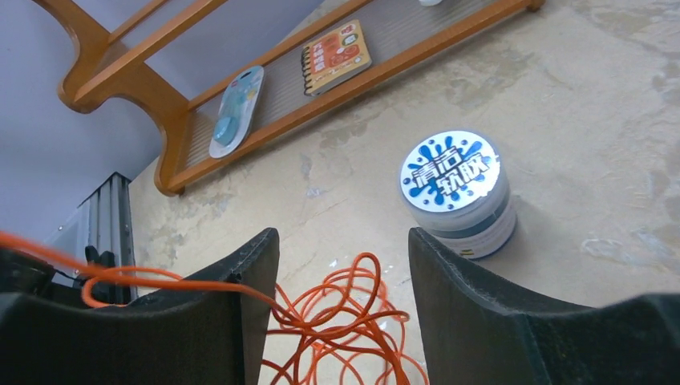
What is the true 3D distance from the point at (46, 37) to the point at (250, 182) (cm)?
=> Approx. 37 centimetres.
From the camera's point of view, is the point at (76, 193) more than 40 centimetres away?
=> Yes.
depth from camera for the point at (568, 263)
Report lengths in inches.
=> Approx. 9 inches.
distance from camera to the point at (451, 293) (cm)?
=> Approx. 9 centimetres.
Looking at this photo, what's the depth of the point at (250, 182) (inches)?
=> Approx. 17 inches.
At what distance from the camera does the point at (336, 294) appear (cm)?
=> Approx. 29 centimetres.
